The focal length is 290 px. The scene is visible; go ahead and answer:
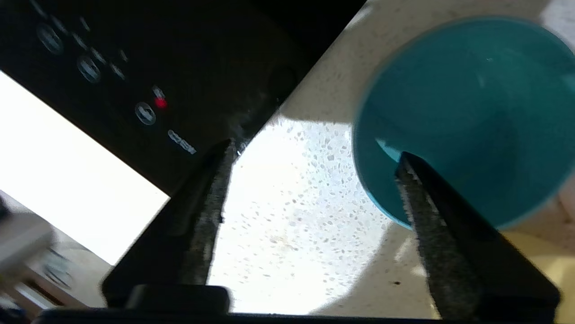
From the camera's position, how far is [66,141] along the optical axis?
0.226 m

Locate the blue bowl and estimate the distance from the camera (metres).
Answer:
(467, 117), 0.189 metres

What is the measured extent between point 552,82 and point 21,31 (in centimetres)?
32.7

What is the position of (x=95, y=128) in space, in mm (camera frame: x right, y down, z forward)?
(-144, -28, 217)

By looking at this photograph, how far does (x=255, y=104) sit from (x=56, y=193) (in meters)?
0.188

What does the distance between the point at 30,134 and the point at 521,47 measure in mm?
338

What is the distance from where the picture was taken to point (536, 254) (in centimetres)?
22.4

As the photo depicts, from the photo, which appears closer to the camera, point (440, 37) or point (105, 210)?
point (440, 37)

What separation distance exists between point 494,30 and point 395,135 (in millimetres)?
77

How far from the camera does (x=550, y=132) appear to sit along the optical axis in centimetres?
15.8

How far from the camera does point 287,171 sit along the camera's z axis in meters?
0.226

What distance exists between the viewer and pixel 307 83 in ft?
0.665

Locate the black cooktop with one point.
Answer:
(135, 68)

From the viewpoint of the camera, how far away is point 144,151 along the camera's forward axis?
0.220 m

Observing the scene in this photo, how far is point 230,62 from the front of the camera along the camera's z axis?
0.196 meters

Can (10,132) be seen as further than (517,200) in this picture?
Yes

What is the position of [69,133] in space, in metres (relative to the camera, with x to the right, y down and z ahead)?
(-0.168, -0.025, 0.223)

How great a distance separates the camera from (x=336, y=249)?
0.805 feet
